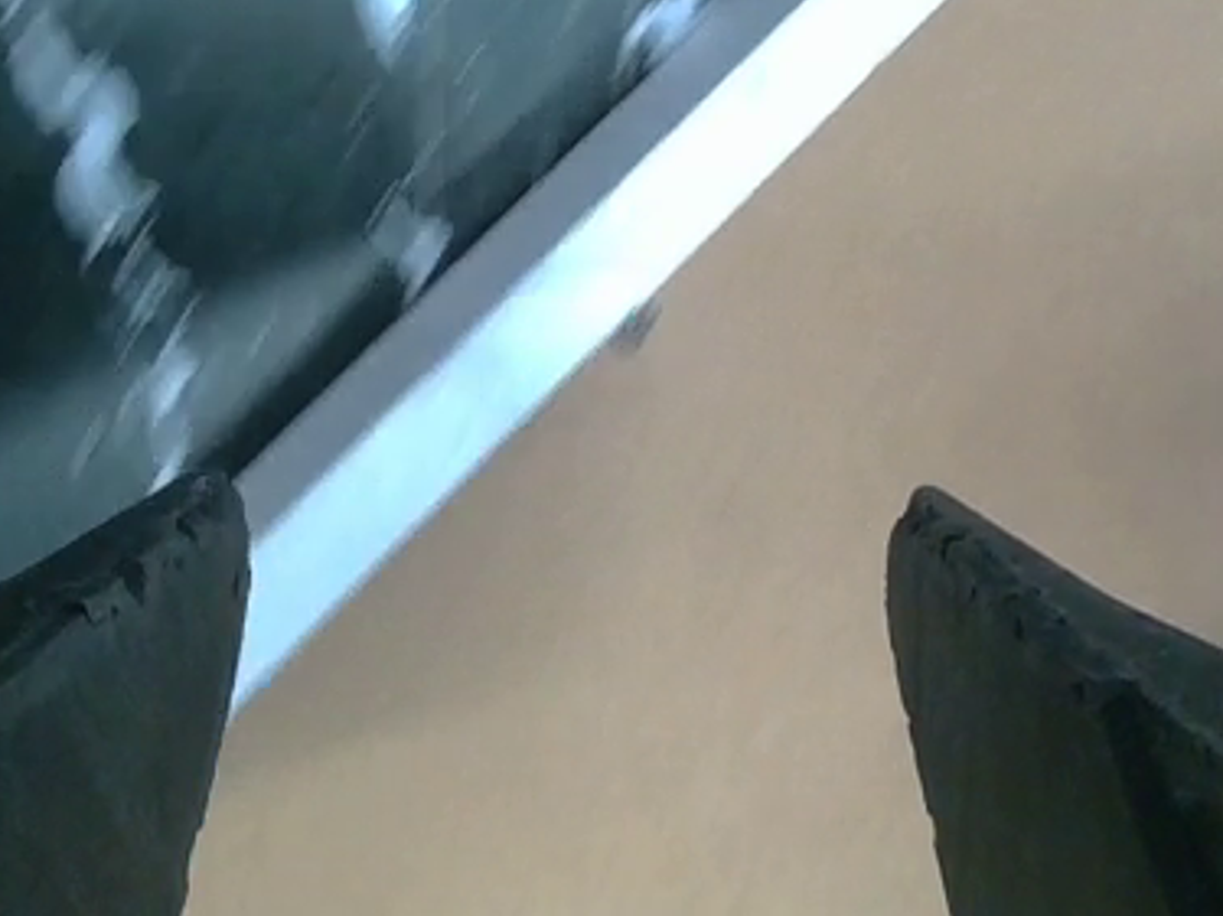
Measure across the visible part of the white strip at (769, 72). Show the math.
True span: about 2.2 cm
Opposite edges: (709, 12), (819, 123)
Span in the image = sqrt((819 - 709)^2 + (123 - 12)^2) = 156 px
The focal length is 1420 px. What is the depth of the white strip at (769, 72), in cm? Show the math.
Distance = focal length * true span / span in the image = 1420 * 2.2 / 156 = 20.0 cm
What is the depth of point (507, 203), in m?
0.187
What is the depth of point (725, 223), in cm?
19.5
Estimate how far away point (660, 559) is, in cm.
21.1
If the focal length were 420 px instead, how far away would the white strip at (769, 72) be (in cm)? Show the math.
Distance = focal length * true span / span in the image = 420 * 2.2 / 156 = 5.9 cm
